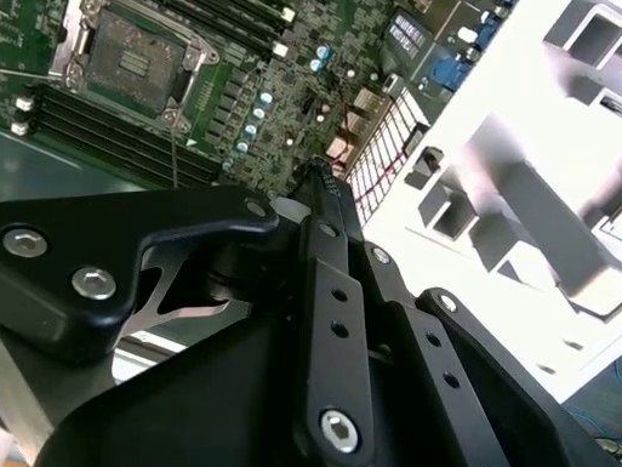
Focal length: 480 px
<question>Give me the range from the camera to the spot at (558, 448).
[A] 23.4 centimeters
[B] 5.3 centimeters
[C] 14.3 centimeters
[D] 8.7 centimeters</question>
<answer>D</answer>
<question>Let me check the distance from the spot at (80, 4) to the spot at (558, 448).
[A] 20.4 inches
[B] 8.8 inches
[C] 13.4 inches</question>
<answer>C</answer>
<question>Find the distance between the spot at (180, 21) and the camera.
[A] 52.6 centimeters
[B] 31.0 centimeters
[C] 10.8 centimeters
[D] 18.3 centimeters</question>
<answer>B</answer>
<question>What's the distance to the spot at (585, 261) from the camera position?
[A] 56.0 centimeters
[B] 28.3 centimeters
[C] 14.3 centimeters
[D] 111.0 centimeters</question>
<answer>B</answer>
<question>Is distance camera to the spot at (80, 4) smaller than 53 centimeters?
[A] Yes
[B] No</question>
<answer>A</answer>
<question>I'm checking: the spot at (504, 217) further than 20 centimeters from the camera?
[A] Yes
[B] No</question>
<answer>A</answer>
